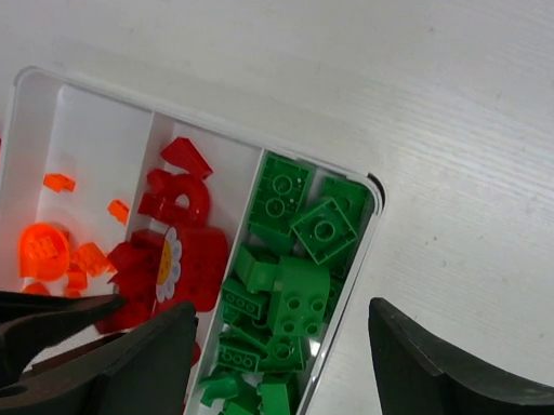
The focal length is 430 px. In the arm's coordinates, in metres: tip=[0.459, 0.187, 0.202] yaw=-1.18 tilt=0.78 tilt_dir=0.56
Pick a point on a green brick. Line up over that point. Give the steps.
Green brick: pixel (321, 228)
Spot straight below the gripper: (323, 261)
Offset right in the picture ≈ -0.001 m
Offset up in the picture ≈ 0.020 m
Picture right, in the arm's axes = (cos(yaw), sin(yaw)) = (cos(-1.18), sin(-1.18)) = (0.381, -0.925)
Picture up, in the arm's axes = (-sin(yaw), cos(yaw)) = (0.925, 0.381)
Move = offset right * picture right + offset up * picture up = -0.001 * (0.381, -0.925) + 0.020 * (0.925, 0.381) = (0.018, 0.009) m
Goal = tip + move = (0.459, 0.187) + (0.018, 0.009) = (0.477, 0.196) m
Length of the move = sqrt(0.018^2 + 0.009^2) = 0.02012 m
Lined up already (within 0.02 m)? 0.02012 >= 0.02, so no
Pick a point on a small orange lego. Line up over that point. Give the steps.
Small orange lego: pixel (57, 183)
Spot straight below the gripper: (323, 261)
Offset right in the picture ≈ -0.207 m
Offset up in the picture ≈ 0.056 m
Picture right, in the arm's axes = (cos(yaw), sin(yaw)) = (cos(-1.18), sin(-1.18)) = (0.381, -0.925)
Picture up, in the arm's axes = (-sin(yaw), cos(yaw)) = (0.925, 0.381)
Move = offset right * picture right + offset up * picture up = -0.207 * (0.381, -0.925) + 0.056 * (0.925, 0.381) = (-0.027, 0.213) m
Goal = tip + move = (0.459, 0.187) + (-0.027, 0.213) = (0.432, 0.400) m
Length of the move = sqrt((-0.027)^2 + 0.213^2) = 0.215 m
Lined up already (within 0.02 m)? 0.215 >= 0.02, so no
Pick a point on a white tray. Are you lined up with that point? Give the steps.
White tray: pixel (86, 132)
Spot straight below the gripper: (323, 261)
Offset right in the picture ≈ -0.188 m
Offset up in the picture ≈ 0.095 m
Picture right, in the arm's axes = (cos(yaw), sin(yaw)) = (cos(-1.18), sin(-1.18)) = (0.381, -0.925)
Picture up, in the arm's axes = (-sin(yaw), cos(yaw)) = (0.925, 0.381)
Move = offset right * picture right + offset up * picture up = -0.188 * (0.381, -0.925) + 0.095 * (0.925, 0.381) = (0.016, 0.210) m
Goal = tip + move = (0.459, 0.187) + (0.016, 0.210) = (0.475, 0.397) m
Length of the move = sqrt(0.016^2 + 0.210^2) = 0.211 m
Lined up (within 0.02 m)? 0.211 >= 0.02, so no
